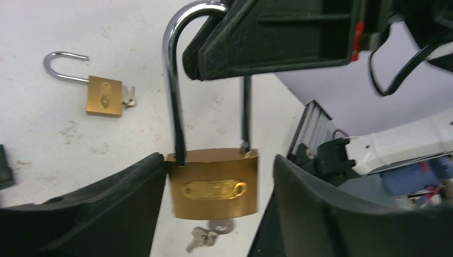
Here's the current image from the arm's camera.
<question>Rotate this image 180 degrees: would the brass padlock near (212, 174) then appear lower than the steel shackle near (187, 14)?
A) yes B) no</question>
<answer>B</answer>
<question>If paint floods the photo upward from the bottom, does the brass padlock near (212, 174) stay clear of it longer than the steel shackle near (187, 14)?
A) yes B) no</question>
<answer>B</answer>
